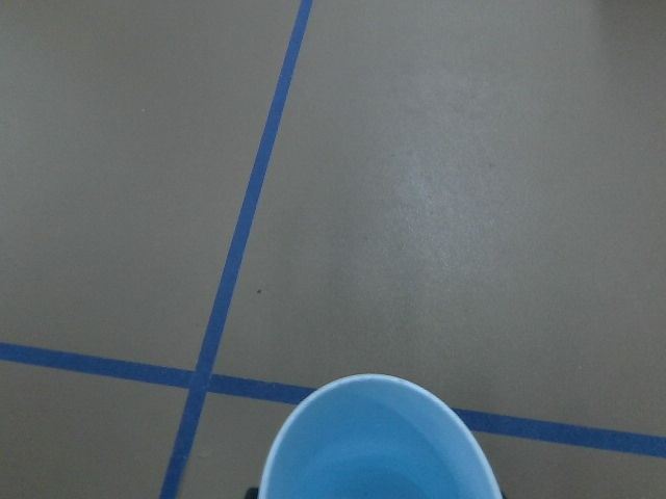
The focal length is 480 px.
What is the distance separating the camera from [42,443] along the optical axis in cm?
25.7

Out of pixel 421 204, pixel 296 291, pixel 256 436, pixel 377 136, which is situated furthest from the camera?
pixel 377 136

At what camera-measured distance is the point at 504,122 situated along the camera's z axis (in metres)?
0.331

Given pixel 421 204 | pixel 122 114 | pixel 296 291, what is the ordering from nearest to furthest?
1. pixel 296 291
2. pixel 421 204
3. pixel 122 114

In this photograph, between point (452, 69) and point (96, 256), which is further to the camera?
point (452, 69)

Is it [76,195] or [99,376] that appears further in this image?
[76,195]

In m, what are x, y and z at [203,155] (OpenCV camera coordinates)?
(-0.090, -0.064, 0.334)

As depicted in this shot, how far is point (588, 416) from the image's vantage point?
0.811ft

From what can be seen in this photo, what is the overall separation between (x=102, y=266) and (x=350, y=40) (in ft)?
0.808

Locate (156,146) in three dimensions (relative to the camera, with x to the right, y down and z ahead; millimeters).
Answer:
(-125, -72, 340)

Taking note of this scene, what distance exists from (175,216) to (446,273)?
0.580 feet

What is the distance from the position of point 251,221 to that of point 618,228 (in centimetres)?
22.7

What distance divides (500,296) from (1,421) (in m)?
0.288

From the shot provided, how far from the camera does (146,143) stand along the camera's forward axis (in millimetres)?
342

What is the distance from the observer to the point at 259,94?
1.167 feet

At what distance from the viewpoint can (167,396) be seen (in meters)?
0.264

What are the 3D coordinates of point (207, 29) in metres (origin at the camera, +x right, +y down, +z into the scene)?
(-0.102, -0.177, 0.389)

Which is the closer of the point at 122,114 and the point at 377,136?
the point at 377,136

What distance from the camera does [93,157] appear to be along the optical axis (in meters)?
0.339

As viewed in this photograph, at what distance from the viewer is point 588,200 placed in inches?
11.87

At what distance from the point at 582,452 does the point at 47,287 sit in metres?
0.317

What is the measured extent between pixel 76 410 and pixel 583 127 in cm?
36.1

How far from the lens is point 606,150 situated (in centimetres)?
31.7
